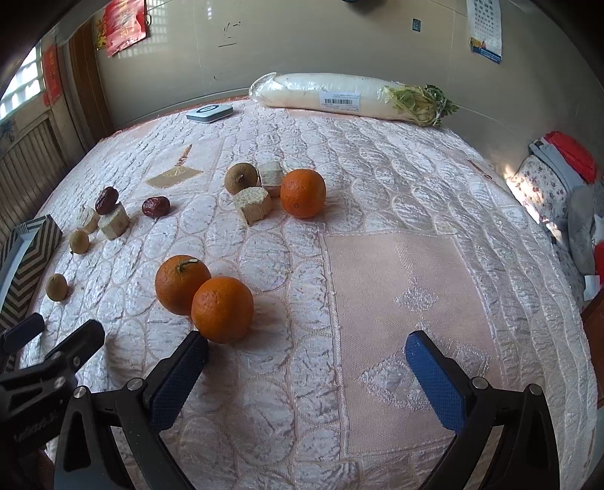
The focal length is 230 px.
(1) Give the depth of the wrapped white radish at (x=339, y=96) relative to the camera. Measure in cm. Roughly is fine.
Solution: 27 cm
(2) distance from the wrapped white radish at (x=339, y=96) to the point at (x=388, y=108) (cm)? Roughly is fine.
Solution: 7 cm
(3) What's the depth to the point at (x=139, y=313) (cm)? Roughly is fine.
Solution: 12 cm
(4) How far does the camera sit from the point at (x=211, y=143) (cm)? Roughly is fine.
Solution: 25 cm
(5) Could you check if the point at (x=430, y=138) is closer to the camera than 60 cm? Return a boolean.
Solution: True
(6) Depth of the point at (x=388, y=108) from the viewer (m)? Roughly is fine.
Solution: 0.27 m
